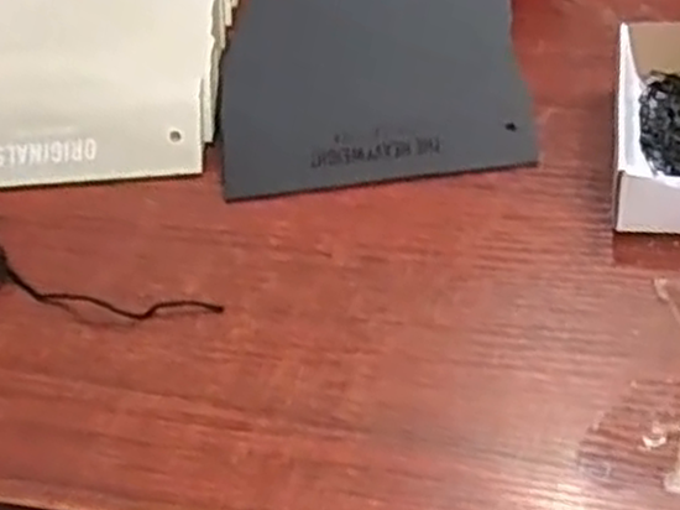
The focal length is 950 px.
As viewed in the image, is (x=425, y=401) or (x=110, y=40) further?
(x=110, y=40)

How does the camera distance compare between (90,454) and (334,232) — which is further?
(334,232)

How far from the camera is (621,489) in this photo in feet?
0.871

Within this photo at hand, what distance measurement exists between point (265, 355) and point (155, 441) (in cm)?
4.5

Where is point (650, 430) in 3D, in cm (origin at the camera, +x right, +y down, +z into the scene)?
(9.4, 5.3, 27.7)

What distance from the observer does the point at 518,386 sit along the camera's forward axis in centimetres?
29.6

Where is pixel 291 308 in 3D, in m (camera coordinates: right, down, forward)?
(-0.017, 0.019, 0.339)

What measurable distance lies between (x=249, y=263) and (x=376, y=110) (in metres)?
0.086

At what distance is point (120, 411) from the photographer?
320mm

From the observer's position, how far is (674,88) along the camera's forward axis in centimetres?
38.9

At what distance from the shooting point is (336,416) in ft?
0.986

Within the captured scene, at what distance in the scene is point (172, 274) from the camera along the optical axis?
1.181 ft

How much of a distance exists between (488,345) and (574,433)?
0.143 ft

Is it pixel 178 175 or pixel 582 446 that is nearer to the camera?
pixel 582 446

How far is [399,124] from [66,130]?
0.141 m

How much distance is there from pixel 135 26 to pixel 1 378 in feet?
0.614

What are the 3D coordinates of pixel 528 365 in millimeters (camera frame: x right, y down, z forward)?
(61, 36, 301)

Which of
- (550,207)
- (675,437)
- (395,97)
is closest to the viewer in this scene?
(675,437)

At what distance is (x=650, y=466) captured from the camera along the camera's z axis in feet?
0.883

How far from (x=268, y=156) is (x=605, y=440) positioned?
7.25 inches

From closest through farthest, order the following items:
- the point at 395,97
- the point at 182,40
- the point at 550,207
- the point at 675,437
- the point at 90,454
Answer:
the point at 675,437, the point at 90,454, the point at 550,207, the point at 395,97, the point at 182,40

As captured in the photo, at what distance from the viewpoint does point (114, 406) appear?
1.056 ft

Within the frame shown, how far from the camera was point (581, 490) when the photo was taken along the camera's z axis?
0.267m
